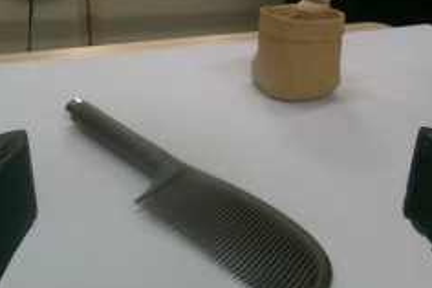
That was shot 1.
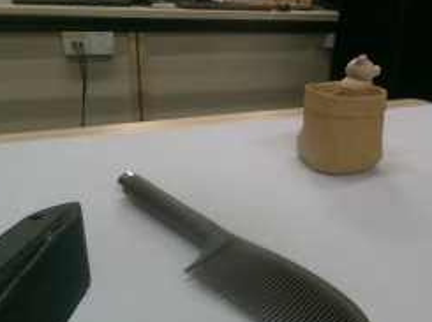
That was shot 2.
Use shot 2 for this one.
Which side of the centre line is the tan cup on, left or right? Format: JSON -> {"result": "right"}
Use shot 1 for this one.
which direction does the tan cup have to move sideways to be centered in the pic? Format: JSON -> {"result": "left"}
